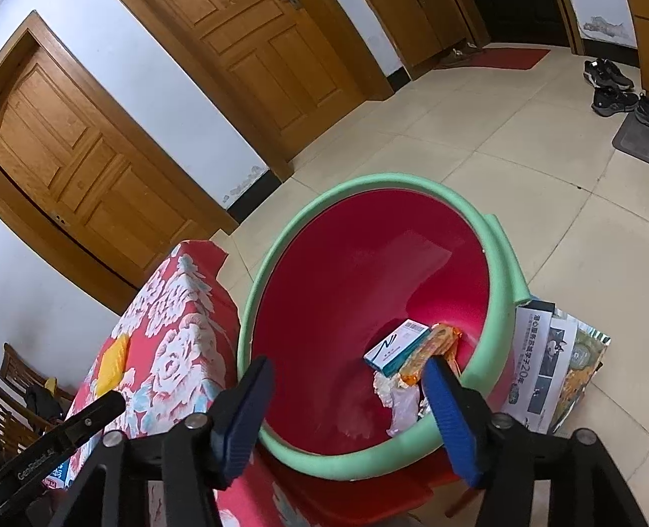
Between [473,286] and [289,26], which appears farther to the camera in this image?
[289,26]

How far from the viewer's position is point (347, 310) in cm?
38.4

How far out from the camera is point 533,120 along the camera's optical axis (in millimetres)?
955

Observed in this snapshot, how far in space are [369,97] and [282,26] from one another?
794 millimetres

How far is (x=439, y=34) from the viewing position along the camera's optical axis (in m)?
1.672

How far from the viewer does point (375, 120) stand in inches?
66.29

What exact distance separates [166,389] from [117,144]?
180.6cm

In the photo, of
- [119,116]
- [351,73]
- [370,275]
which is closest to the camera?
[370,275]

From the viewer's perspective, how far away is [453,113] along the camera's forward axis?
4.226 feet

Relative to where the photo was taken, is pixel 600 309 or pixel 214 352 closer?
pixel 214 352

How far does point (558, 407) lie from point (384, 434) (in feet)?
0.718

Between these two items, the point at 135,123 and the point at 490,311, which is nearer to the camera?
the point at 490,311

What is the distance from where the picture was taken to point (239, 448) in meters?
0.070

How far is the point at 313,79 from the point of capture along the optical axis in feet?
5.829

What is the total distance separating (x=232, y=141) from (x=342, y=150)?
24.30 inches

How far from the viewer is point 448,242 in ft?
0.902

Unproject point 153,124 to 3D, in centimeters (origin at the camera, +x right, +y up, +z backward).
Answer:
(-91.1, 74.1, -132.3)

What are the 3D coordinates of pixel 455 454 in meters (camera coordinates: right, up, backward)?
(0.036, -0.053, -0.068)

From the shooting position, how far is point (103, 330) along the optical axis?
5.393 ft

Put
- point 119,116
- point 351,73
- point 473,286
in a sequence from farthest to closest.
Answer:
1. point 351,73
2. point 119,116
3. point 473,286

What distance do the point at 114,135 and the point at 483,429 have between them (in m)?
2.005

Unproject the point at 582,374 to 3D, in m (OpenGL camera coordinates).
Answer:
(0.312, -0.130, -0.256)

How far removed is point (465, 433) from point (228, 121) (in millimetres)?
1760
